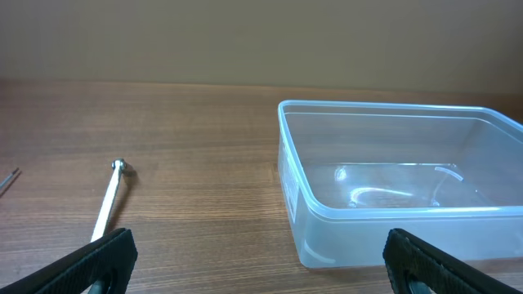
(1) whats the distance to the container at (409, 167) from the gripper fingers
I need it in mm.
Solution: 384mm.
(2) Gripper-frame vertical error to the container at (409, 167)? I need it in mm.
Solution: Down by 132mm.
